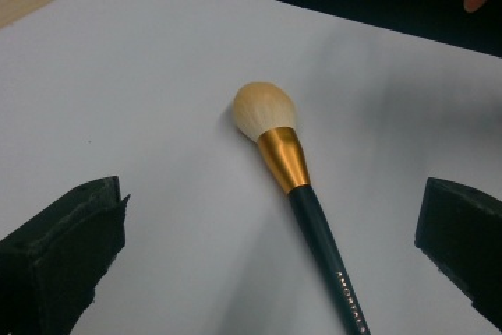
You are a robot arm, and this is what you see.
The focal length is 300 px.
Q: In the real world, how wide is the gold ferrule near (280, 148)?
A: 0.024 m.
